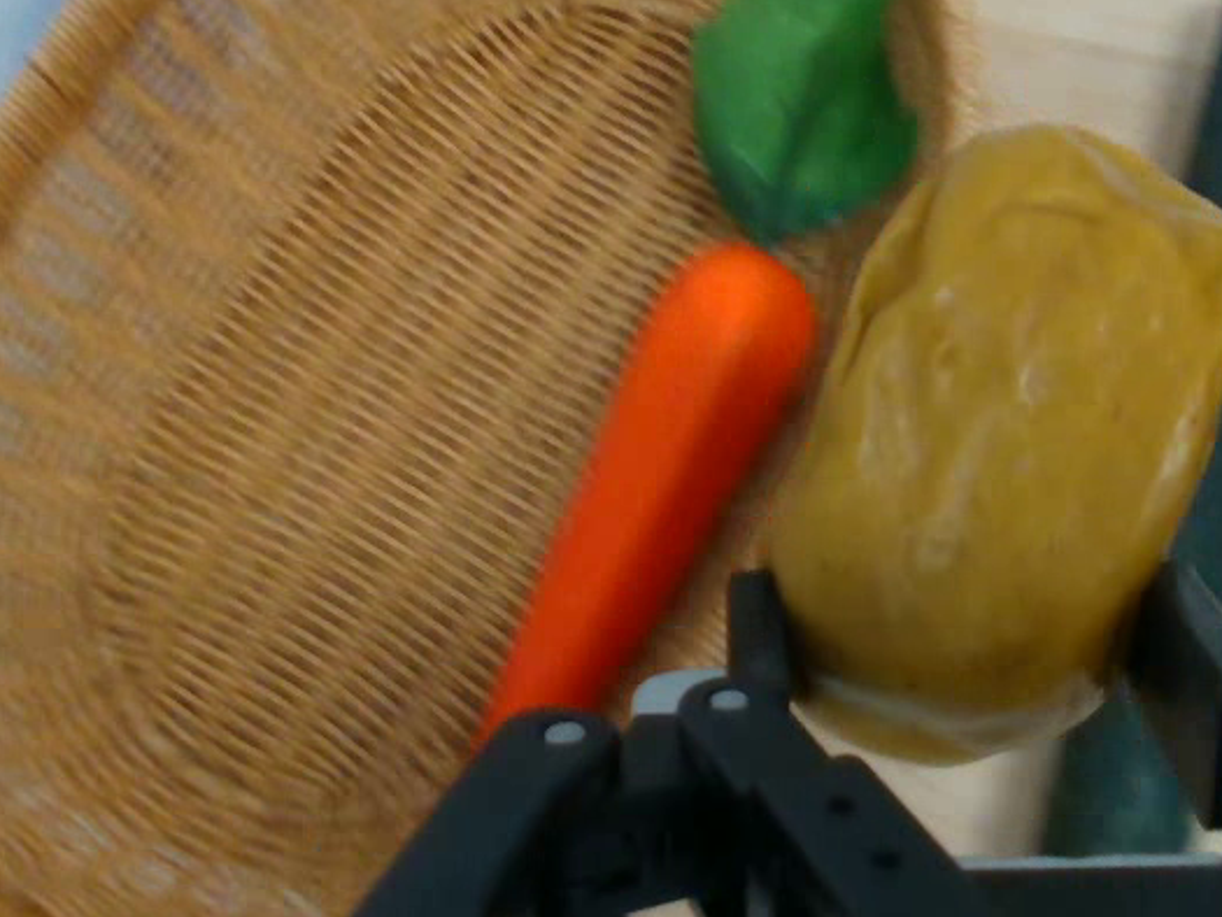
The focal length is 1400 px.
The length of the potato near (997, 473) is about 3.3 inches.
To fit around the potato near (997, 473), the fingers should spread 1.9 inches.
The potato near (997, 473) and the leaf near (806, 129) sit about 9.2 inches from each other.
The distance between the lens and the carrot near (718, 364) is 14.4 inches.
In this image, the depth of the leaf near (806, 129) is roughly 15.0 inches.
